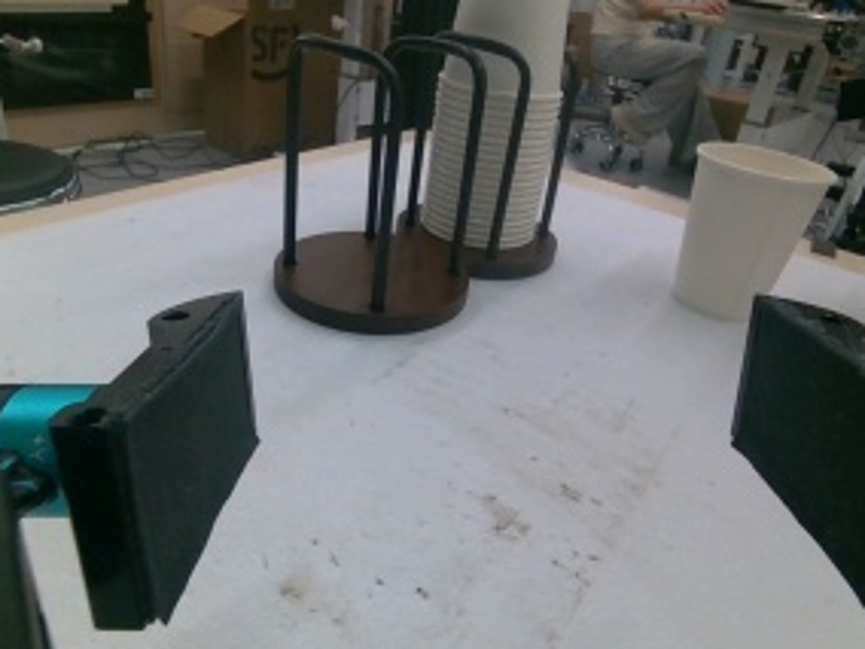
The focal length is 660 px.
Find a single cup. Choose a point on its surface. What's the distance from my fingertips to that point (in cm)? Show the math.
Where the fingertips would meet: pixel (492, 369), depth ≈ 11.4 cm
Single cup: pixel (747, 233), depth ≈ 36.8 cm
Forward = object depth - fingertip depth = 36.8 - 11.4 = 25.4 cm
Right of the fingertips ≈ 16.4 cm
Down from the fingertips ≈ -5.9 cm
Total distance = sqrt(forward^2 + right^2 + down^2) = sqrt(25.4^2 + 16.4^2 + (-5.9)^2) = 30.8 cm
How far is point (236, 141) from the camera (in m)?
2.669
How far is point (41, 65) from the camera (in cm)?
238.7
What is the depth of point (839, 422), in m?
0.082
